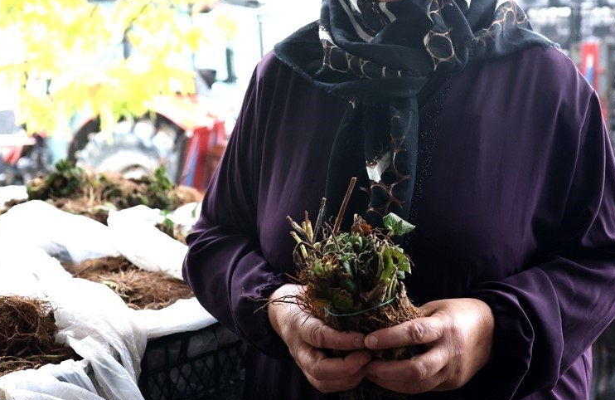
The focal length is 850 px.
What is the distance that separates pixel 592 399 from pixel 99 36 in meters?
3.11

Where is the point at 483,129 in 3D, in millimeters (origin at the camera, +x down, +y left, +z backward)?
(-120, -301, -1439)

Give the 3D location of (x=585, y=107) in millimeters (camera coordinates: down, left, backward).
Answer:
(-164, -492, -1486)

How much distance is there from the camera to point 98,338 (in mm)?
1744

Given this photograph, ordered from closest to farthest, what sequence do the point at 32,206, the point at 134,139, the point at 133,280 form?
the point at 133,280 < the point at 32,206 < the point at 134,139

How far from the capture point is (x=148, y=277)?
2.23 metres

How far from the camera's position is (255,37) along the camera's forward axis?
26.7 ft

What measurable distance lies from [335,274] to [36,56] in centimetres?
351

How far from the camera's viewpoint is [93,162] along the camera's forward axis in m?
7.54

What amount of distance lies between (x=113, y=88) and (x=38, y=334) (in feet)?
8.71

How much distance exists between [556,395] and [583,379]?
0.37 feet

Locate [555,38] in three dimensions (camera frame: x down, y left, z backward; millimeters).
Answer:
(-1262, -1942, -6558)

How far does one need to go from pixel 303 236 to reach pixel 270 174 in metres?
0.20

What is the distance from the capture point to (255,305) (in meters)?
1.50

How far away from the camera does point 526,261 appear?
146 cm

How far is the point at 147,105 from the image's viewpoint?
434 centimetres

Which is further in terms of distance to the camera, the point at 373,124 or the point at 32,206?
the point at 32,206

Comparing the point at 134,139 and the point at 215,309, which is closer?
the point at 215,309

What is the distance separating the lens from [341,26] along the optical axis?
161cm

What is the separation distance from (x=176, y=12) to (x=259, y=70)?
9.96 ft

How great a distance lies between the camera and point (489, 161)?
143cm

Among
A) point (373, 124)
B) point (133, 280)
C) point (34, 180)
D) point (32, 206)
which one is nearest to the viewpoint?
point (373, 124)
